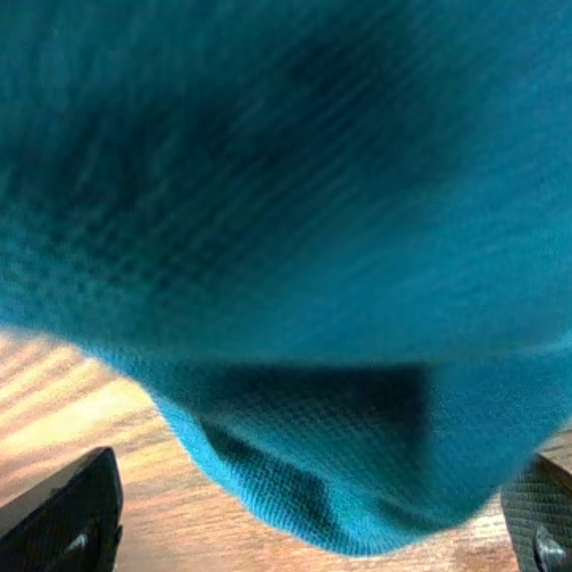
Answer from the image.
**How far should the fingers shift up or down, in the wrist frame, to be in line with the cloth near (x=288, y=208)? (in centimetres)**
5.2 cm up in the wrist view.

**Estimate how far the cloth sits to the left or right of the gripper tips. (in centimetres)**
Close to 0.4 cm left.

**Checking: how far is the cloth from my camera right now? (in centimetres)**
Its depth is about 6.6 cm.

